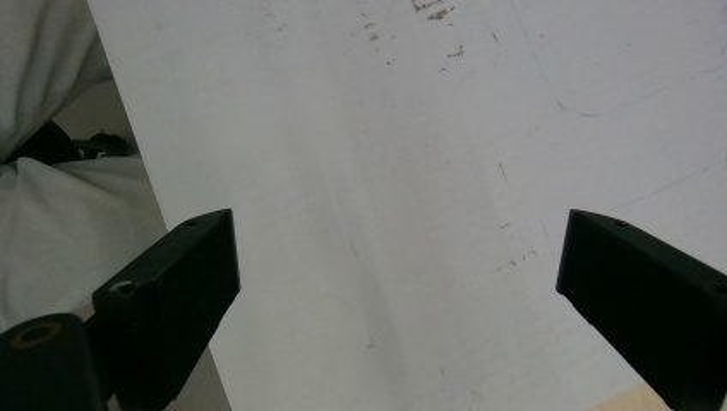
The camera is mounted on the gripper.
* **depth at the spot at [42, 129]:** 46.0 cm.
* **distance from camera to the spot at [292, 168]:** 26.3 cm.
* **measured depth of the spot at [227, 95]:** 26.4 cm.
* **the spot at [292, 168] distance from the spot at [42, 129]:** 40.7 cm.
* **the spot at [189, 182] depth estimate:** 25.6 cm.
* **the spot at [165, 271] camera depth:** 6.7 cm.
